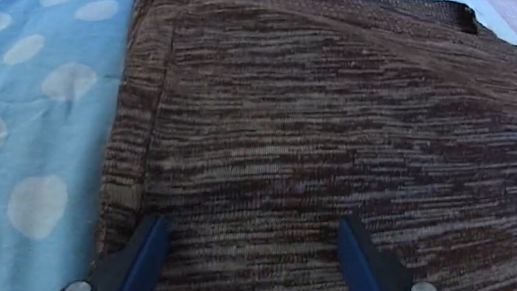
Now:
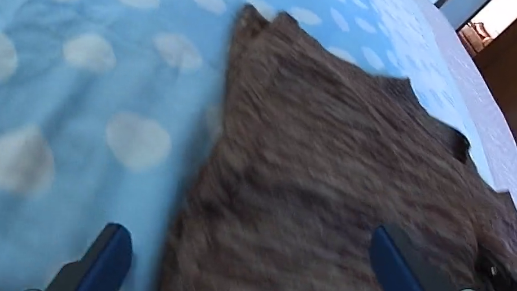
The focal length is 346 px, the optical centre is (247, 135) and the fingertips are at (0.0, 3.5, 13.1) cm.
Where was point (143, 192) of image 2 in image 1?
[50, 262]
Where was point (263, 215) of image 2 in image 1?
[183, 238]
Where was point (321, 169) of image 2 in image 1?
[251, 139]
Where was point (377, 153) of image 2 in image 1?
[342, 67]
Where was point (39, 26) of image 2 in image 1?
out of view
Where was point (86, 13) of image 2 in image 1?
out of view
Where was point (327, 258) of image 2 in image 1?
[299, 253]
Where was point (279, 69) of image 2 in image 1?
[178, 32]
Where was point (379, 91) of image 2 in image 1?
out of view
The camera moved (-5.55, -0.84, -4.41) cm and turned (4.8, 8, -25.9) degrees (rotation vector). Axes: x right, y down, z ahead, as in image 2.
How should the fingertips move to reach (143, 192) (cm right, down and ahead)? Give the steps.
In image 1: (50, 262)
Lens distortion: too large to triangulate
Estimated depth ≈ 13.3 cm
Right of the camera ≈ -4.2 cm
Down from the camera ≈ 2.3 cm
From the fingertips = (right, down, depth) − fingertips = (-4.2, 2.3, 13.3) − (0.0, 3.5, 13.1) = (-4.2, -1.2, 0.2) cm
Between the fingers? maybe
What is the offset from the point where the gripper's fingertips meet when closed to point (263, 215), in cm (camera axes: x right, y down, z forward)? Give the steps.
In image 1: (183, 238)
Lens distortion: small
Without the rotation = (183, 238) rotated by (-4.8, -8, 25.9) degrees = (82, 222)
Disparity in x = 82 − 263 = -181 px
Pixels from centre = 82 − 247 = -165 px
Depth = (focal length × move right − pixels from centre × move ahead) / disparity = (346 × (-5.55) − (-165) × (-4.41)) / (-181) = (-1920.3 − 727.65) / (-181) = -2647.95 / (-181) = 14.6 cm
Right of the camera = (x − centre x) × depth / focal length = (263 − 247) × 14.6 / 346 = 0.7 cm
Down from the camera = (y − centre y) × depth / focal length = (215 − 135) × 14.6 / 346 = 3.4 cm
From the fingertips = (right, down, depth) − fingertips = (0.7, 3.4, 14.6) − (0.0, 3.5, 13.1) = (0.7, -0.1, 1.5) cm
Between the fingers? maybe
